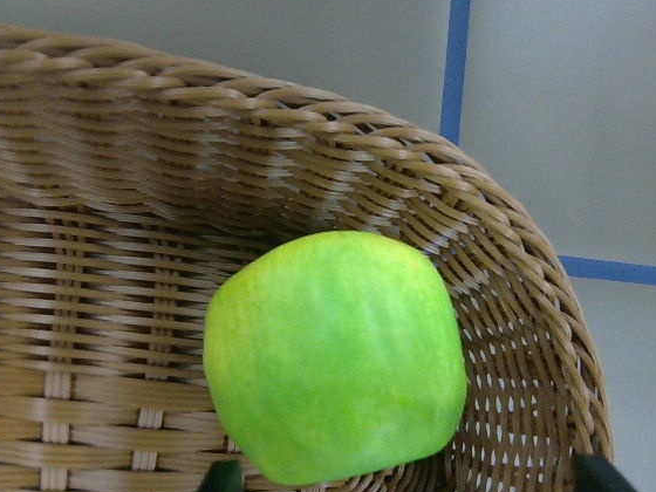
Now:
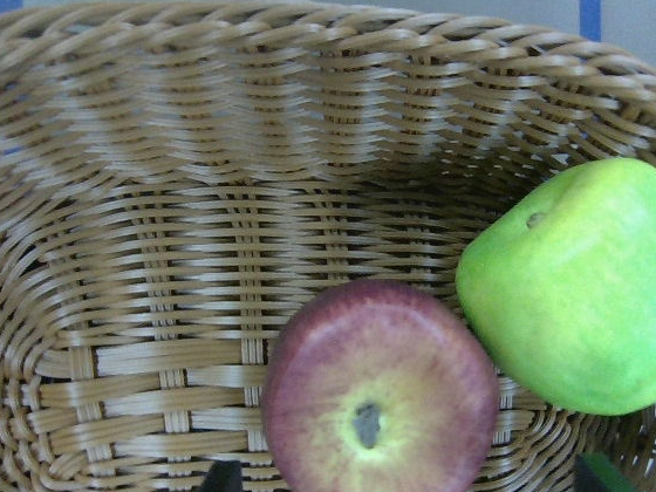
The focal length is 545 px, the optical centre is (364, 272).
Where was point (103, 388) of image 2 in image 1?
out of view
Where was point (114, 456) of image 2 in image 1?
out of view
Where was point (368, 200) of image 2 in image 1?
[206, 243]
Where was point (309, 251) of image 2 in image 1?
[136, 287]
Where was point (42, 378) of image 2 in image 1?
out of view
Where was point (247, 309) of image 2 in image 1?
[58, 341]
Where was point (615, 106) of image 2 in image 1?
[437, 190]
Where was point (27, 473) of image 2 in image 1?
out of view
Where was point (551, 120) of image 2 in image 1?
[381, 194]
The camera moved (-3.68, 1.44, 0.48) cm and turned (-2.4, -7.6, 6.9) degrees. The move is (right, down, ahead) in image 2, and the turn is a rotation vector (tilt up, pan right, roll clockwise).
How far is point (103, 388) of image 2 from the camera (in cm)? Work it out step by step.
Same point in image 1: out of view, so can't triangulate
Estimated depth ≈ 20.4 cm
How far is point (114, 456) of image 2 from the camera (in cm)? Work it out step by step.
Same point in image 1: out of view, so can't triangulate
Estimated depth ≈ 20.7 cm
